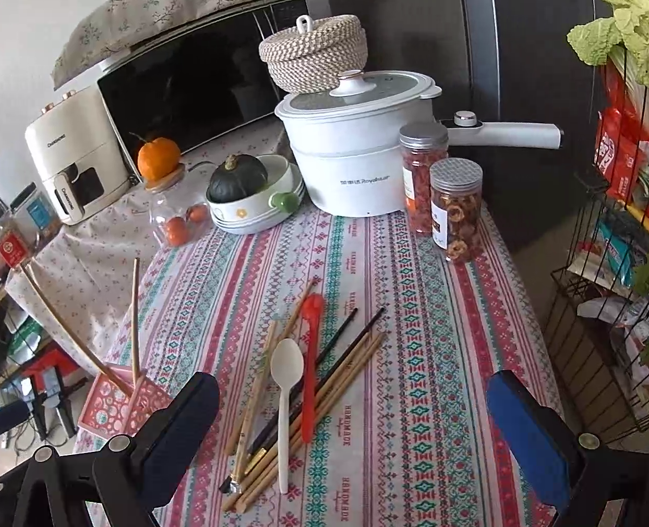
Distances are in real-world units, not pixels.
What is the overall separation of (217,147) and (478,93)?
1.775 ft

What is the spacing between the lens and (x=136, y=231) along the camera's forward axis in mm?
674

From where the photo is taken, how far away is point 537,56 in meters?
0.402

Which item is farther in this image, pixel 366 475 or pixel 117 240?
pixel 117 240

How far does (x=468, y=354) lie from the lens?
0.930 ft

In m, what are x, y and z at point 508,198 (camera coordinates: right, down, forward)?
(0.384, -0.144, 0.588)

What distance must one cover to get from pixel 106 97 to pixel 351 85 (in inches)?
18.40

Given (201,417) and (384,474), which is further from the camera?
(384,474)

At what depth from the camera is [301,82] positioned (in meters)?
0.431

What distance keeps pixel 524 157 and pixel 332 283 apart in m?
0.480

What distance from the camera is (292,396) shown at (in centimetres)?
29.8

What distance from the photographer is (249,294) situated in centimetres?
42.3

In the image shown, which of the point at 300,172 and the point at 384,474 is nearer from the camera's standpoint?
the point at 384,474

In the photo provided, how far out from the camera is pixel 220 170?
495mm

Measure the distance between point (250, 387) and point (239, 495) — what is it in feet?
0.394

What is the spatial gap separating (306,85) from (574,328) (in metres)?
0.560

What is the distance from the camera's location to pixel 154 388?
9.98 inches

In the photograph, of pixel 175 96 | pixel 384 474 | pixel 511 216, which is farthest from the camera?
pixel 511 216

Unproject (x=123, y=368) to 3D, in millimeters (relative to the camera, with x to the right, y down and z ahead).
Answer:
(-197, 96, 255)

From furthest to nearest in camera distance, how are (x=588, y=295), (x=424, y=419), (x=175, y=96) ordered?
(x=175, y=96) > (x=588, y=295) > (x=424, y=419)

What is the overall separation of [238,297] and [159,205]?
25.1cm

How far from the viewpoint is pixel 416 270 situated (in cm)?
38.2

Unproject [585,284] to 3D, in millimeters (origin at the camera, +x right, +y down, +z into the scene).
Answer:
(379, 25, 357)
